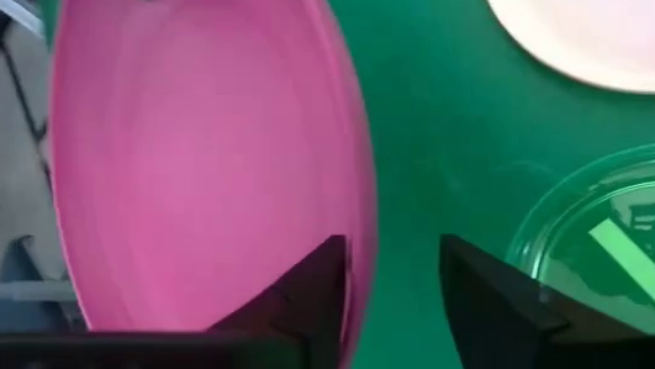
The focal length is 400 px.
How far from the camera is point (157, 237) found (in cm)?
18.9

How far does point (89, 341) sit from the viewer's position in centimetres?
3.6

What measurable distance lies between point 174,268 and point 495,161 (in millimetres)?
176

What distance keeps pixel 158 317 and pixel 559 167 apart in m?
0.213

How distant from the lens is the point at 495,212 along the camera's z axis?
0.223 meters

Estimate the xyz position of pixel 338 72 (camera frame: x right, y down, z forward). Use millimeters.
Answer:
(3, -28, 101)

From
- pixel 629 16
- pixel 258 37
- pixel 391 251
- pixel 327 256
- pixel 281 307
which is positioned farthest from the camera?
pixel 391 251

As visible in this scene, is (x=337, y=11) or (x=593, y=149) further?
(x=337, y=11)

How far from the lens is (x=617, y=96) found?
191 millimetres

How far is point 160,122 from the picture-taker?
184 millimetres

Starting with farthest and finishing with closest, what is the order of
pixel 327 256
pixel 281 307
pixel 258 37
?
pixel 258 37
pixel 327 256
pixel 281 307

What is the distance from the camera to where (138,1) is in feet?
0.571

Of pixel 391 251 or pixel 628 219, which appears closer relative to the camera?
pixel 628 219

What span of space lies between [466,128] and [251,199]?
138 mm

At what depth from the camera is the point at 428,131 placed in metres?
0.241

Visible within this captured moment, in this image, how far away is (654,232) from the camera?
18.5cm

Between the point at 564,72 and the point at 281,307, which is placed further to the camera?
the point at 564,72

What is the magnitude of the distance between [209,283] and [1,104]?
270.5 centimetres

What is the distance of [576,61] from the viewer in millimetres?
194

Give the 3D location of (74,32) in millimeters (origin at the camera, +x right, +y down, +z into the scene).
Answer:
(-115, -69, 188)

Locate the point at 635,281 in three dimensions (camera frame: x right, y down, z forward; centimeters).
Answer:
(15.4, 4.9, 18.9)

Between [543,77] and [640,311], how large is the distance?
12.9 cm

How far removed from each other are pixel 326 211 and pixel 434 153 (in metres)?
0.129
